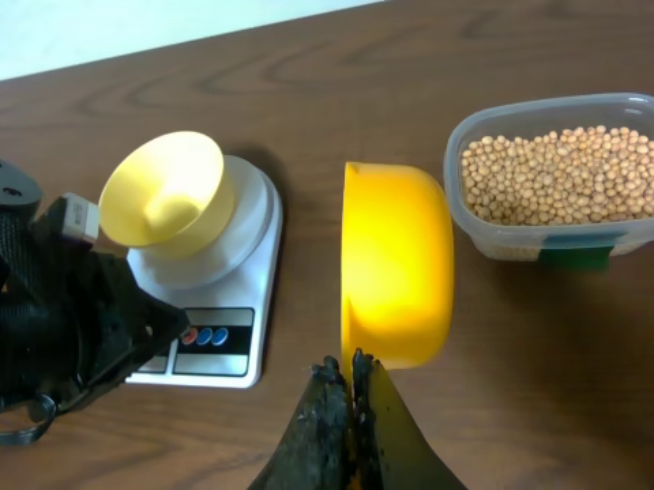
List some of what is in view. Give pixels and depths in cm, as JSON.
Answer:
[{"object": "glossy yellow scoop", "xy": [397, 266], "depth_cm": 10.6}, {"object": "beans", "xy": [574, 172], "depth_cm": 31.3}, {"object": "bowl", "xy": [170, 191], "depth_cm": 42.2}, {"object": "scale", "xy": [251, 272], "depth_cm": 38.0}]

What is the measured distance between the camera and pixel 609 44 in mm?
431

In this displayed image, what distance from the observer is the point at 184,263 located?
38.5 cm

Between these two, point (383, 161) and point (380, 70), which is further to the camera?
point (380, 70)

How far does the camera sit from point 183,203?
41.2cm

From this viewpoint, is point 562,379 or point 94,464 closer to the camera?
point 562,379

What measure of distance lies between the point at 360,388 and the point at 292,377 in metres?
0.283

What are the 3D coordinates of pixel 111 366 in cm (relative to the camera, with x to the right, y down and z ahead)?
(-12.2, 6.9, 25.1)

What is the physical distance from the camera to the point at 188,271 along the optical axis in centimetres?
38.4

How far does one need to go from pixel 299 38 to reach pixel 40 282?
47.1cm

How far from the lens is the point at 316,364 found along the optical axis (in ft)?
1.147

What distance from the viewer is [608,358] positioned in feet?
0.970

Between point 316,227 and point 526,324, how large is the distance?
197mm

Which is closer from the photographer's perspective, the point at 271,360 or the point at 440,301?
the point at 440,301

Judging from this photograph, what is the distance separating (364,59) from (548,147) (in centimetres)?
26.5

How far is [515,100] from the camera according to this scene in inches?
16.81

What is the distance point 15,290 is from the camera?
213 millimetres

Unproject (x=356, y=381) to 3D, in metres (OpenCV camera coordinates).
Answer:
(0.006, 0.025, 0.082)
